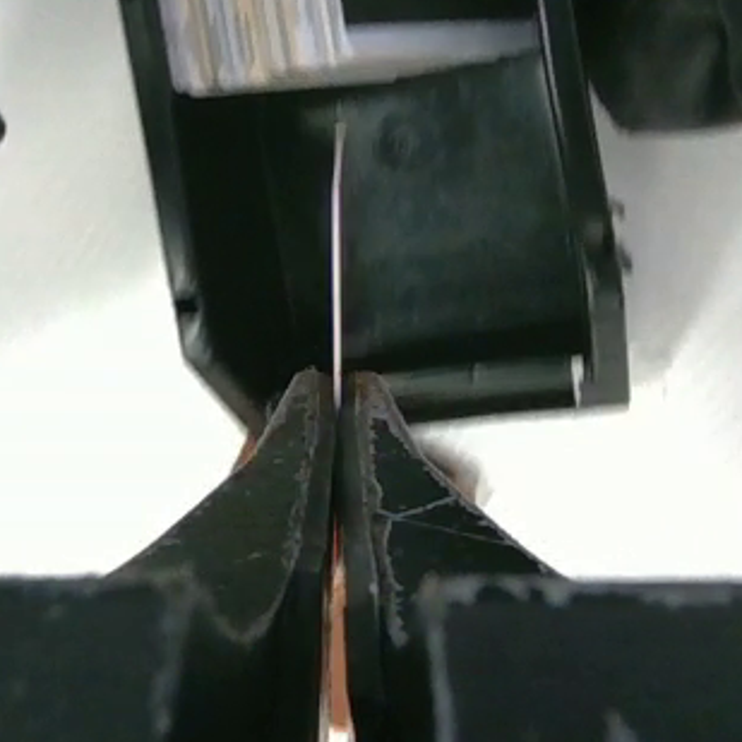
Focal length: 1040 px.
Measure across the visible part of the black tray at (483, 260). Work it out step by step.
True span ≈ 11.8 cm
Edges: (150, 160), (582, 84)
Span in pixels = √((582 − 150)² + (160 − 84)²) = 439 px
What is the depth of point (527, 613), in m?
0.033
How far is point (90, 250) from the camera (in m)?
0.378
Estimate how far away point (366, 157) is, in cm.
35.1
